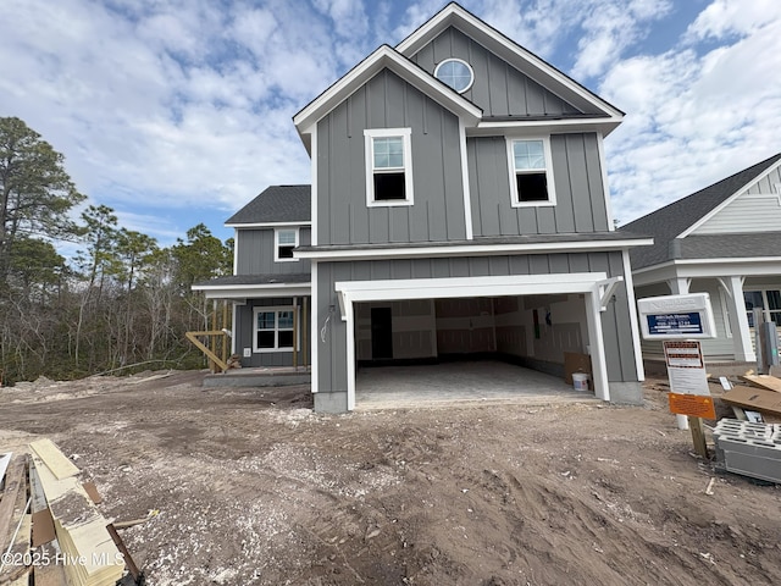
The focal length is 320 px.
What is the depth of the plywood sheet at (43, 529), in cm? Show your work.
Edge pixels: (44, 509), (43, 544)
True size ~ 26.7 cm
Size in pixels = sqrt((44 - 43)**2 + (544 - 509)**2) = 35 px
Depth = focal length * true size / size in pixels = 320 * 26.7 / 35 = 244.1 cm
